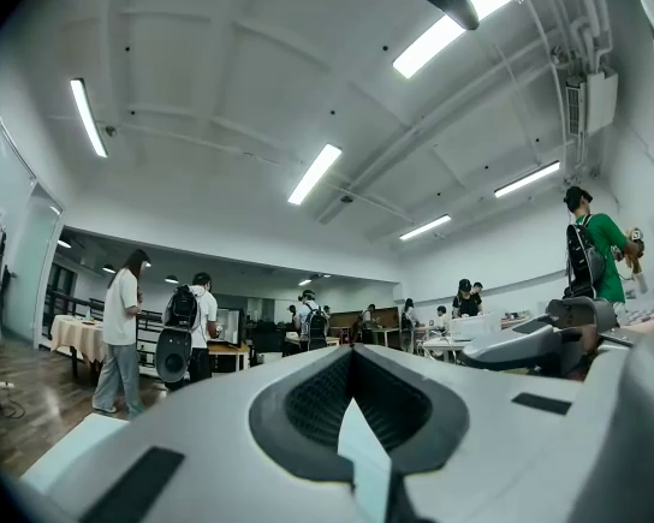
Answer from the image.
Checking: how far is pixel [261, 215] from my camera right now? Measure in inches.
I'd say 137.1 in.
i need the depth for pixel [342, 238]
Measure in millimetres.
It's 4440 mm away.
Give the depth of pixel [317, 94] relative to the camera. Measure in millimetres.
Roughly 1806 mm.
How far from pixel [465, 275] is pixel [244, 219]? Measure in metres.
It's about 5.216 m.
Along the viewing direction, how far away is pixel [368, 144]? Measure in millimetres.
Estimated at 2484 mm.
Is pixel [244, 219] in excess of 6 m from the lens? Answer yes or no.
No
